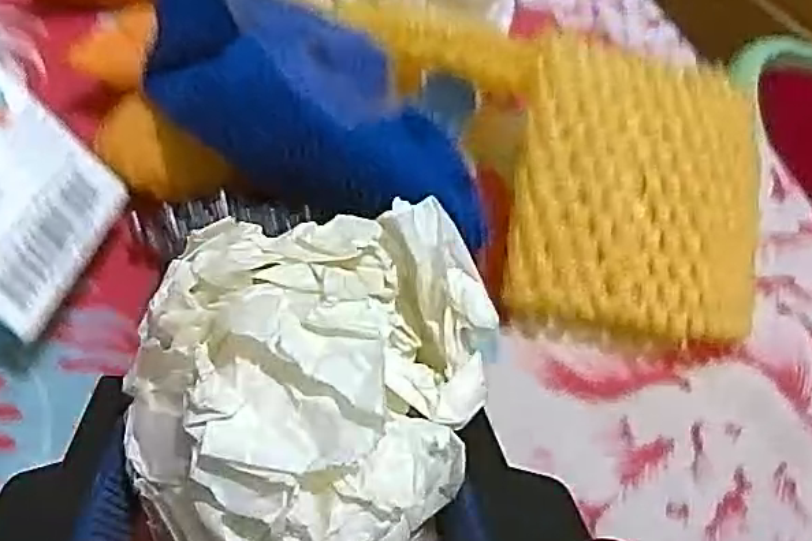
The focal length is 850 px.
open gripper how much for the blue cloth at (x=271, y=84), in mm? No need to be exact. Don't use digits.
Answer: Forty-three millimetres
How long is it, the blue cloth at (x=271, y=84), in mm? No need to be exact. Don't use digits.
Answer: Seventy-nine millimetres
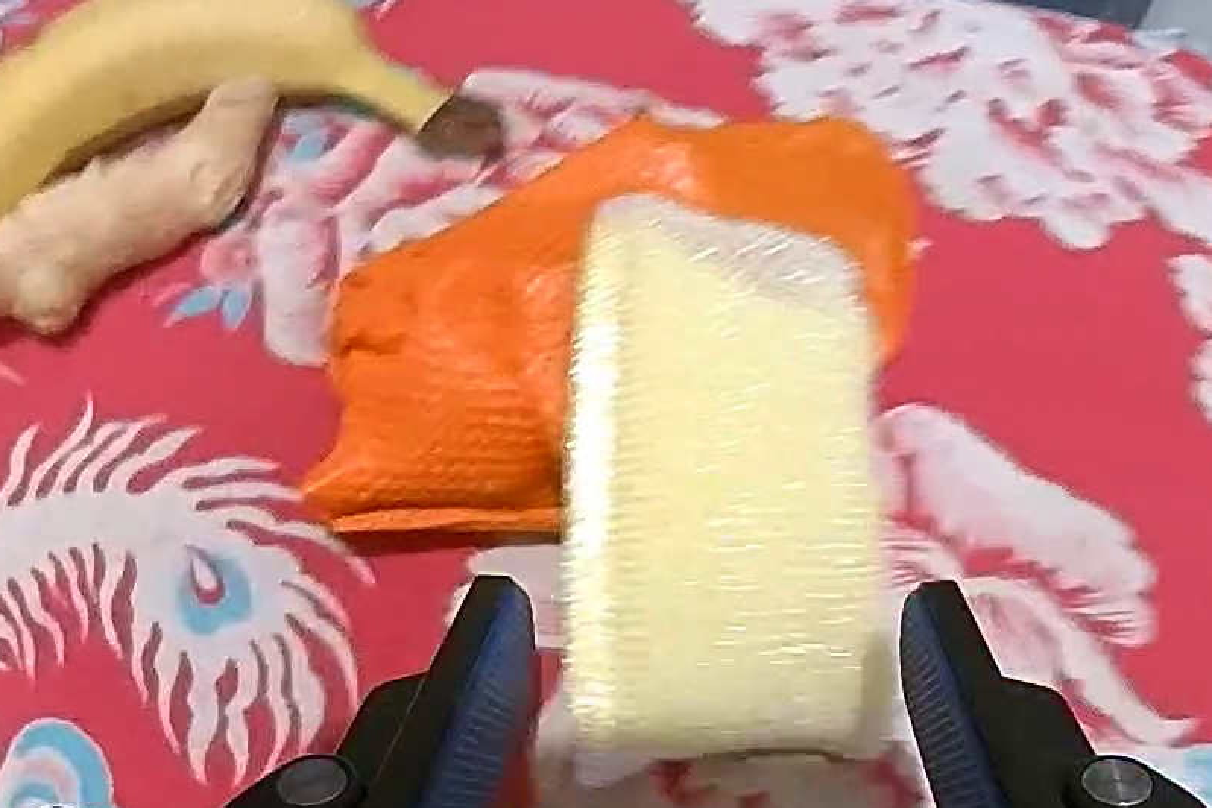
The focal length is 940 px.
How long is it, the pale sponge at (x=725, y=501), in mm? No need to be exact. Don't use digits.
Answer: Eighty millimetres
